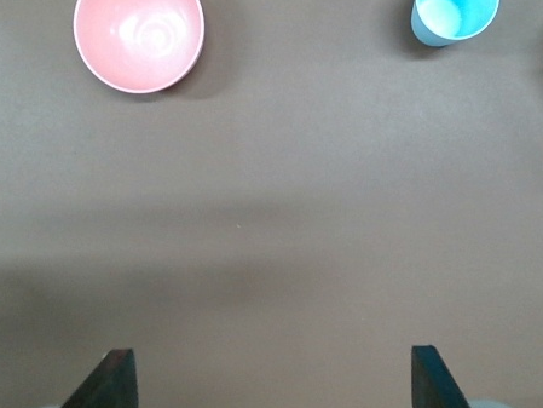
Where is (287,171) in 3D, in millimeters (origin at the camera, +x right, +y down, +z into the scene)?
(18, -37, 529)

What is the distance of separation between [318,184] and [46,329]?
0.370 m

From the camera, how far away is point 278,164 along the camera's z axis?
1.734 feet

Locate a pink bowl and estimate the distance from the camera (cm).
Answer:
[140, 22], 51.0 cm

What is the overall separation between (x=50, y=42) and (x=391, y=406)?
576 millimetres

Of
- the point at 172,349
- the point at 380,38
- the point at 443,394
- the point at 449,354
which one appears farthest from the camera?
the point at 172,349

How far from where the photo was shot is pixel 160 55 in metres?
0.516

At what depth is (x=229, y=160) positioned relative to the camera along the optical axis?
1.753 feet

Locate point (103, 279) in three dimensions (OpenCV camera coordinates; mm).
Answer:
(-197, 88, 570)

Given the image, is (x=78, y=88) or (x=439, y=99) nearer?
(x=439, y=99)

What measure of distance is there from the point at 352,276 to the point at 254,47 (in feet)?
0.920

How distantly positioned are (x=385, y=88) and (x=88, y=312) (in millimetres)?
433

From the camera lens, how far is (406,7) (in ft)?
1.612

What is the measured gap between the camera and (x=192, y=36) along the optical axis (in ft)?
1.617

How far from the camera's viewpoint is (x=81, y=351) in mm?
585

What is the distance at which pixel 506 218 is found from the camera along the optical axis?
19.98 inches

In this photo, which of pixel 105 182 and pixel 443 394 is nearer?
pixel 443 394

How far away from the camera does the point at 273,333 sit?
555 mm
